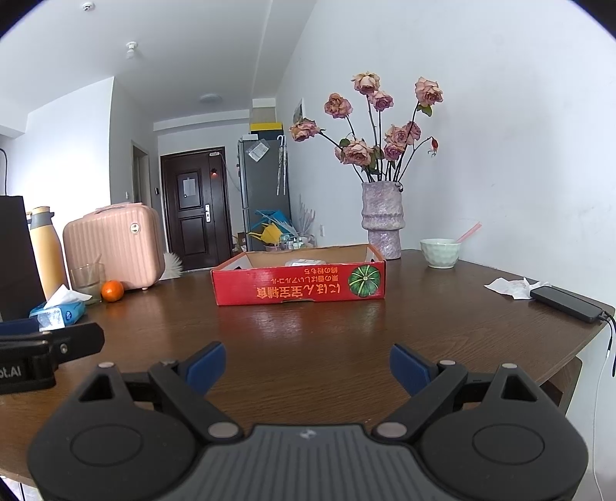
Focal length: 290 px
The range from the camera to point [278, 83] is 3.060 meters.
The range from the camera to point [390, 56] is 0.891 meters.
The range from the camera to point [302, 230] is 2.935 meters.
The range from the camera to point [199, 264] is 4.880 meters.
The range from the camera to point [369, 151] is 0.661 meters.
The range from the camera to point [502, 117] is 0.518 meters.
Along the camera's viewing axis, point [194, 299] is 0.602 meters out.
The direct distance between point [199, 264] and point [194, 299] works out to 4.618 meters.
